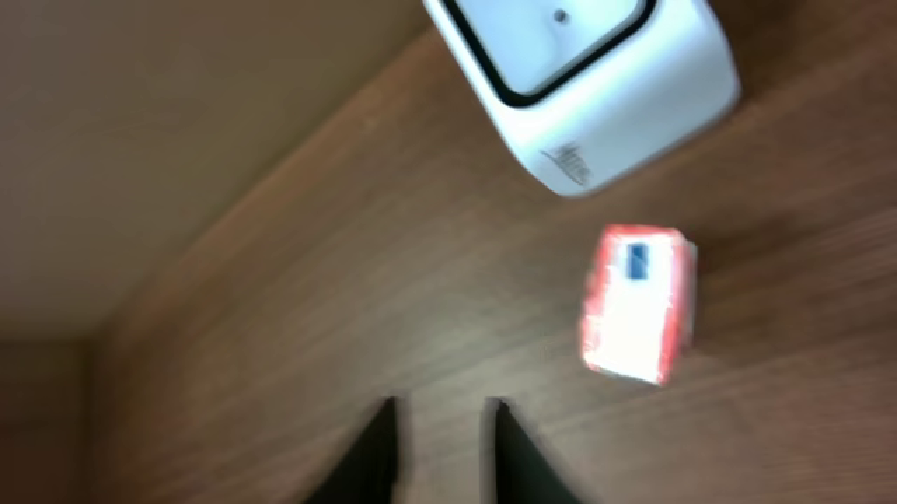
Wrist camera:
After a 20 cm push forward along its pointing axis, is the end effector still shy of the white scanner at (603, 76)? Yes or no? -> No
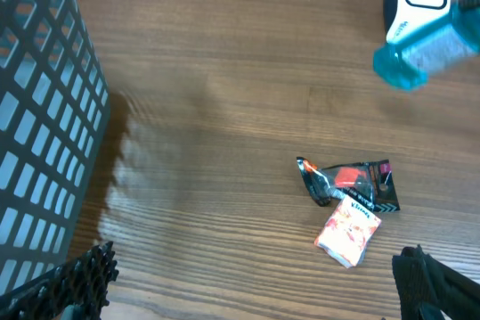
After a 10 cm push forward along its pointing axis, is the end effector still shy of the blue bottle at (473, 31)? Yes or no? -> Yes
